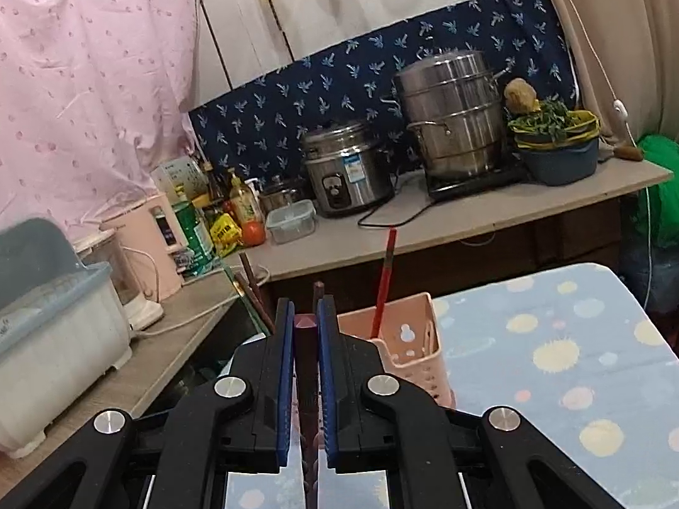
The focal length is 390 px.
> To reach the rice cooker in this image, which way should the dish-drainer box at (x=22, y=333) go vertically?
up
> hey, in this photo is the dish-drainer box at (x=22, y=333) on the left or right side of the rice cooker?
left
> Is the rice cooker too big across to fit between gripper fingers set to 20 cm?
yes
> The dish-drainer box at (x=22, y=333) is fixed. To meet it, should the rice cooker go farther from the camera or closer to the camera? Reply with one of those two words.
closer
